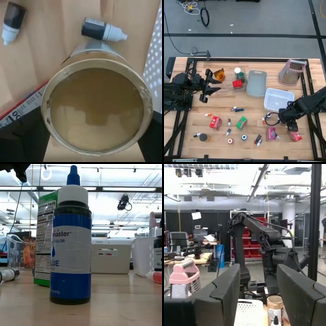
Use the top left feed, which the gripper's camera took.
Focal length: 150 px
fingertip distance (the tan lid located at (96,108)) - 3.3 cm.
